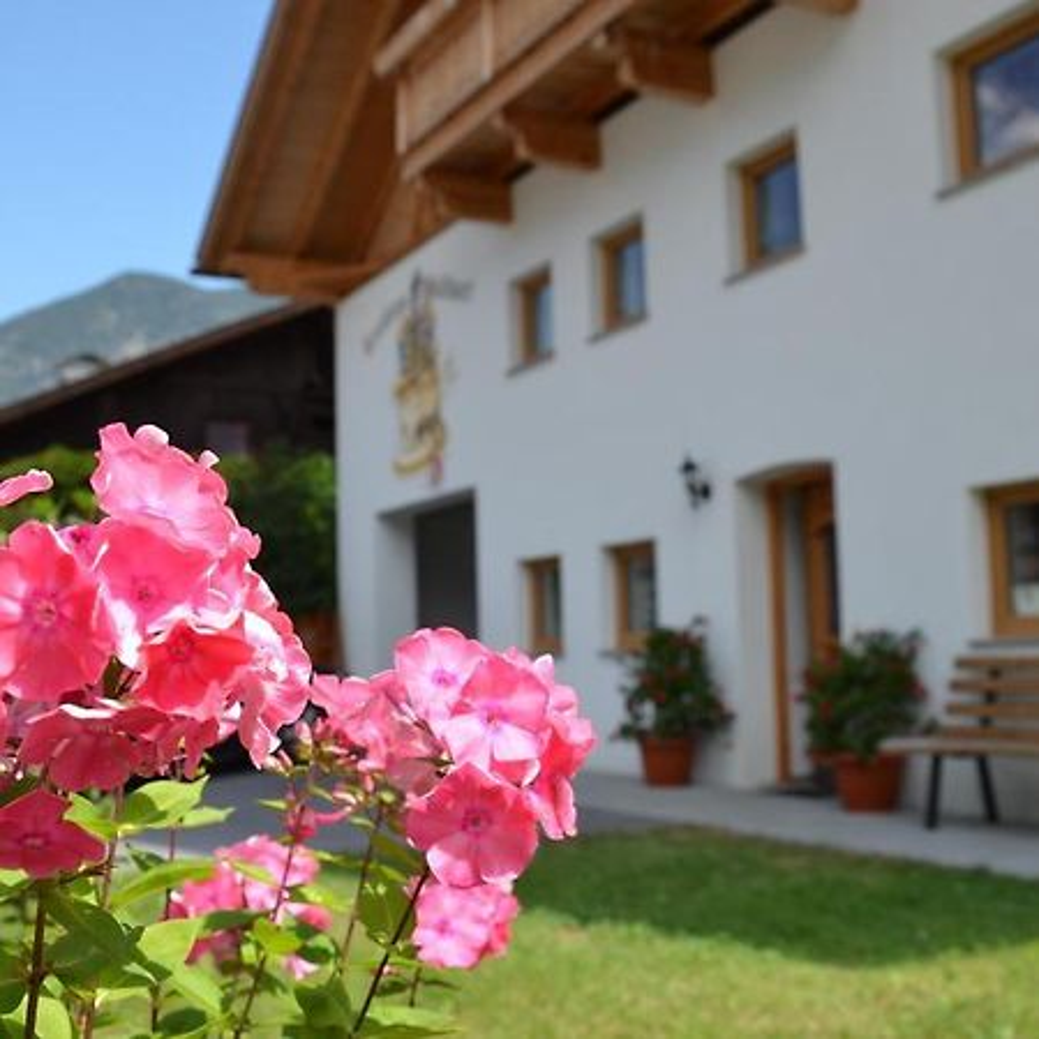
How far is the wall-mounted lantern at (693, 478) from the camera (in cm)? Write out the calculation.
Opposite edges: (687, 455), (704, 504)
Real size: about 38.2 cm
Apparent size = sqrt((704 - 687)^2 + (504 - 455)^2) = 52 px
Focal length: about 1420 px
Depth = focal length * real size / apparent size = 1420 * 38.2 / 52 = 1043.2 cm
